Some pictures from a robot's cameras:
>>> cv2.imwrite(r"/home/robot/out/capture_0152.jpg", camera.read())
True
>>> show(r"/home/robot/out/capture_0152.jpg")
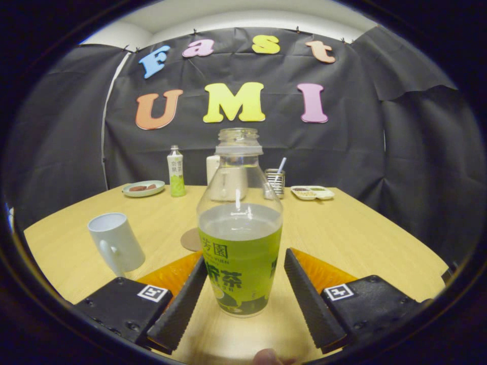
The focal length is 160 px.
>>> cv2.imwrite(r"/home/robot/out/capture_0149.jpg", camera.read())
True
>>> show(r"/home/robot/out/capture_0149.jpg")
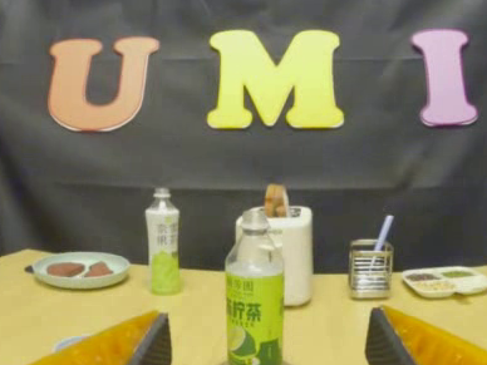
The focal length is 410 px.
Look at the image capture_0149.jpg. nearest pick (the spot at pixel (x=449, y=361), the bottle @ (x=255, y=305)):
spot at pixel (x=449, y=361)
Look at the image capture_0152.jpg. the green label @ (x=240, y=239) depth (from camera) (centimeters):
8
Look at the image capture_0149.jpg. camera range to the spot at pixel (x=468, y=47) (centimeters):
87
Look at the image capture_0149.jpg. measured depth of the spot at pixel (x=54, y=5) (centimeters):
105
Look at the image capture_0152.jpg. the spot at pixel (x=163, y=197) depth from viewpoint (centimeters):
61
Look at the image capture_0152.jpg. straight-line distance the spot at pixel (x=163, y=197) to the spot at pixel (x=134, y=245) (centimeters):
44
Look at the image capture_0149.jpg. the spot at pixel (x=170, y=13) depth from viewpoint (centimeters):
101
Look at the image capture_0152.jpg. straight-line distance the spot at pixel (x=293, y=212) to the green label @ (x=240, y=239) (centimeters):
39
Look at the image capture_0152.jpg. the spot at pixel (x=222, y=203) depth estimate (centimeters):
9
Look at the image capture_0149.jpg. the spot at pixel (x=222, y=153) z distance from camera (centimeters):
98
